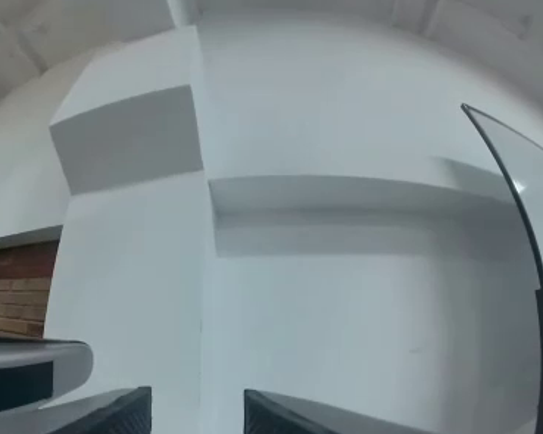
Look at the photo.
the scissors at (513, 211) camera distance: Scissors not visible.
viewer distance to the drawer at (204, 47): Drawer not visible.
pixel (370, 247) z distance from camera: 69.1 centimeters.
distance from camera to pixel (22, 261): 52.8 centimeters.
